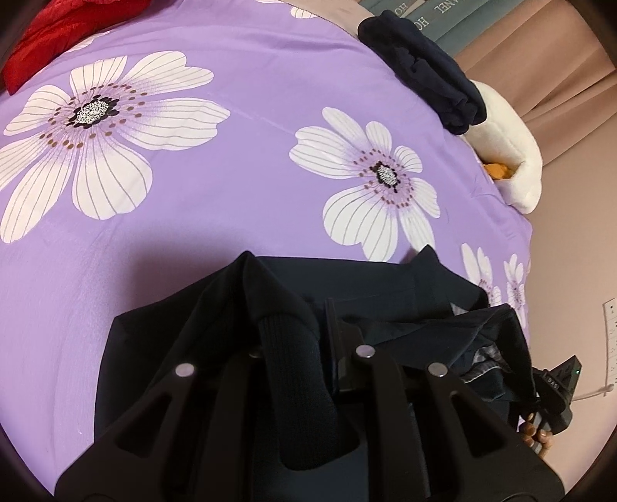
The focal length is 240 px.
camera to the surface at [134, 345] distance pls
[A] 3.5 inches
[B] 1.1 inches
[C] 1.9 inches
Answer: A
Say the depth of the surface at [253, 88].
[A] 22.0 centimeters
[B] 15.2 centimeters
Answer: A
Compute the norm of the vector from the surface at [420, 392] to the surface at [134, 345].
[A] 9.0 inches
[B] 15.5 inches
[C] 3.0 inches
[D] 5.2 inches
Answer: D
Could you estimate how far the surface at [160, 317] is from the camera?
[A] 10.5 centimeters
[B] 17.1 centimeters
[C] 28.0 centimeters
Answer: A
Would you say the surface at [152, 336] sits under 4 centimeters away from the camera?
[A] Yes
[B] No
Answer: B
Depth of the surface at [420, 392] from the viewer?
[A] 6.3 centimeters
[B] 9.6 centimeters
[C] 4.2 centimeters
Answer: A
